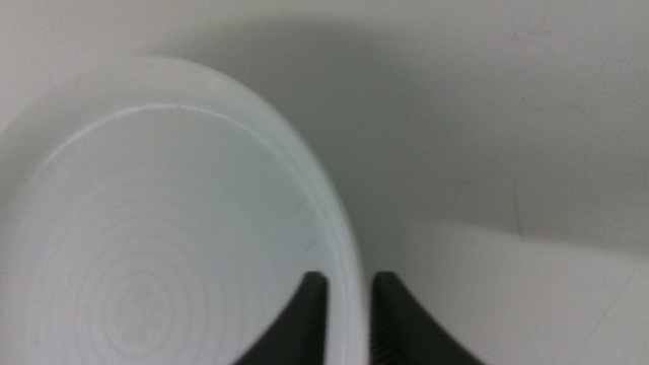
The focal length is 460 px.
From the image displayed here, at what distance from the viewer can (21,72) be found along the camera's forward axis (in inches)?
8.39

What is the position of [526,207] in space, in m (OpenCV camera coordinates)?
(0.065, 0.007, 0.143)

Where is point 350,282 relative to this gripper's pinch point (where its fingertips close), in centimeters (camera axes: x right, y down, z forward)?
(0.4, 0.1, 3.6)

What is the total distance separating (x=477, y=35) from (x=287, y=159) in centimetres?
7.9

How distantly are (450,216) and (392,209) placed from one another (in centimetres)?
1.9

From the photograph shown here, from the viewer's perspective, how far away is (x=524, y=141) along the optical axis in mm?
147

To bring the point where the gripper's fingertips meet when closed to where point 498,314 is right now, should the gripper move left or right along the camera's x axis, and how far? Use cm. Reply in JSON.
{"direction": "right", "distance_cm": 4.7}

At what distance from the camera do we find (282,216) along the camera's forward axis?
16.6cm

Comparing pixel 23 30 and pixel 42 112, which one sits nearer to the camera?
pixel 42 112

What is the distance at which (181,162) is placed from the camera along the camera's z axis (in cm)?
18.1

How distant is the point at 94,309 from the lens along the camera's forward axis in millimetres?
175

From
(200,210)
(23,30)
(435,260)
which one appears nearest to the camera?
(435,260)

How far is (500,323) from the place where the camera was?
138 millimetres

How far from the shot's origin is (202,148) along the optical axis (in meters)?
0.18

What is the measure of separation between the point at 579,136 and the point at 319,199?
0.09 meters

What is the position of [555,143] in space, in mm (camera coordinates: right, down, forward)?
(74, -13, 144)

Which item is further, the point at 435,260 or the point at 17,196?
the point at 17,196

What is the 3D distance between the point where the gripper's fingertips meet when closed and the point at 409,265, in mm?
37

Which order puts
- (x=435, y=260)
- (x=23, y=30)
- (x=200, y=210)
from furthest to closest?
(x=23, y=30), (x=200, y=210), (x=435, y=260)

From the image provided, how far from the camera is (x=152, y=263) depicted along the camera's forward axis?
177mm

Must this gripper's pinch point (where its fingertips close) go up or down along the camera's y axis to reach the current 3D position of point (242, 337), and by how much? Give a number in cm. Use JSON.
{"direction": "down", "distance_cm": 2.1}

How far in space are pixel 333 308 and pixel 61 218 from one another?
0.12 m

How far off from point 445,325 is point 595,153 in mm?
70

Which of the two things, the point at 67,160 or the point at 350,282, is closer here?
the point at 350,282

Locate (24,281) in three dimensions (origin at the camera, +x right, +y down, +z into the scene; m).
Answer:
(-0.119, 0.039, 0.186)

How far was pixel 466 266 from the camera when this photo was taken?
14.4cm

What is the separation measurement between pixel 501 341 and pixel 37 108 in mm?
199
